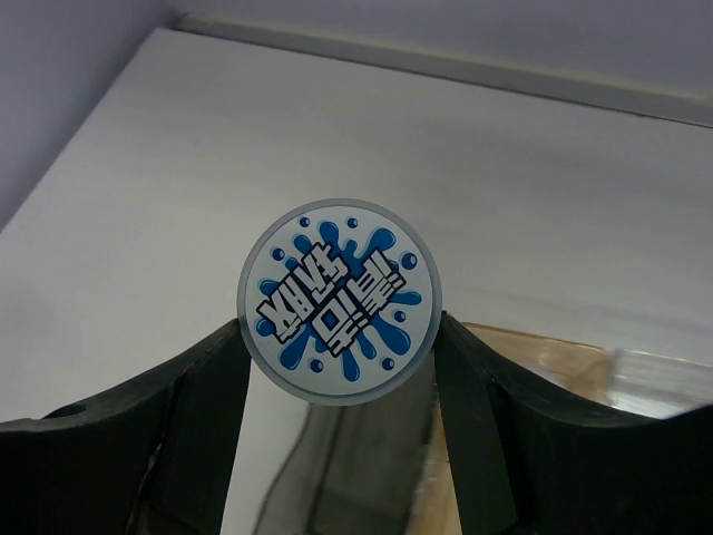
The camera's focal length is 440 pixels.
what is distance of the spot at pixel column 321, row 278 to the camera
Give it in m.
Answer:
0.129 m
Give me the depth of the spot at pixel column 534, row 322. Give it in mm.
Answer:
300 mm
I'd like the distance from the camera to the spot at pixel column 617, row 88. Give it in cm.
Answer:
36.7 cm
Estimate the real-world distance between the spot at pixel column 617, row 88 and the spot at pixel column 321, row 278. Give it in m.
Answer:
0.366 m
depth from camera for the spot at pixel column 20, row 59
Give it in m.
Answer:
0.469 m
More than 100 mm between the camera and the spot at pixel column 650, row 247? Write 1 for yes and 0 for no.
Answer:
1
